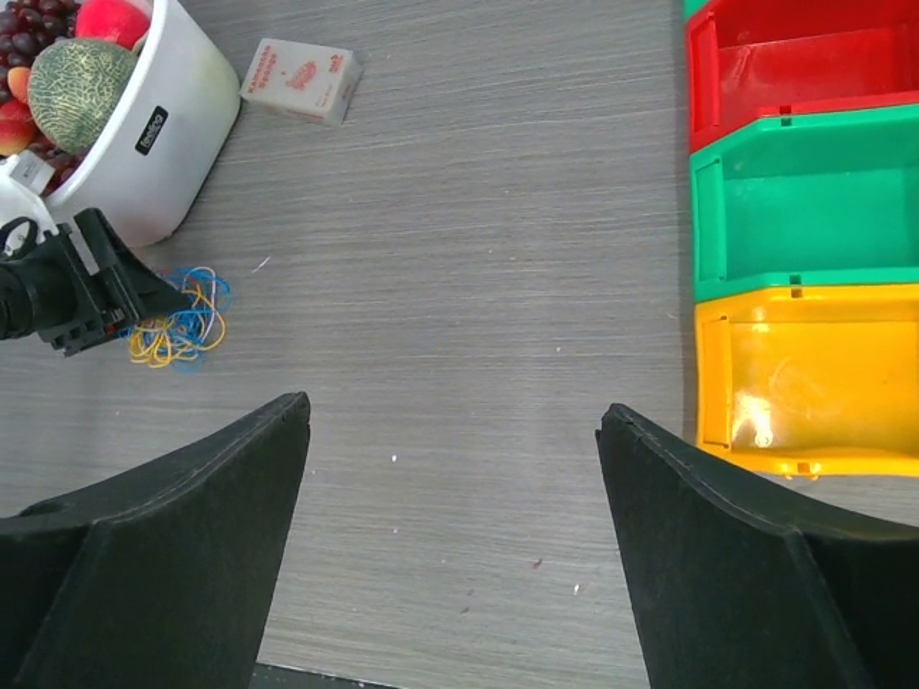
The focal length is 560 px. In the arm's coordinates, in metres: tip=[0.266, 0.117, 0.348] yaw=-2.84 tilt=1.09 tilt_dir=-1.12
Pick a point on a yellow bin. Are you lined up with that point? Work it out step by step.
Yellow bin: pixel (809, 369)
Where the gripper would land if lowered vertically: (570, 441)
Offset right in the picture ≈ 0.182 m
Offset up in the picture ≈ 0.053 m
Picture right, in the arm's axes = (cos(yaw), sin(yaw)) = (cos(-2.84), sin(-2.84)) = (-0.955, -0.297)
Picture up, in the arm's axes = (-sin(yaw), cos(yaw)) = (0.297, -0.955)
Move = offset right × picture right + offset up × picture up = 0.182 × (-0.955, -0.297) + 0.053 × (0.297, -0.955) = (-0.158, -0.105) m
Target = tip + move = (0.266, 0.117) + (-0.158, -0.105) = (0.108, 0.012) m
Length of the move = √((-0.158)² + (-0.105)²) = 0.190 m
Lined up (within 0.02 m)? 0.190 ≥ 0.02, so no
